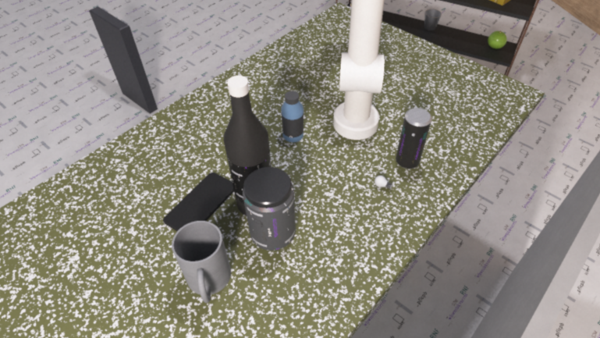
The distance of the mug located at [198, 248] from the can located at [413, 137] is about 46 centimeters.
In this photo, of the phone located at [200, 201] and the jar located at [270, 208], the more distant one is the phone.
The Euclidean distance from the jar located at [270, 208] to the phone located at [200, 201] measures 22 centimeters.
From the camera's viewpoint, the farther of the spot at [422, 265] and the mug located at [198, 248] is the spot at [422, 265].
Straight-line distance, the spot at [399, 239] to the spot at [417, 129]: 22 centimeters.
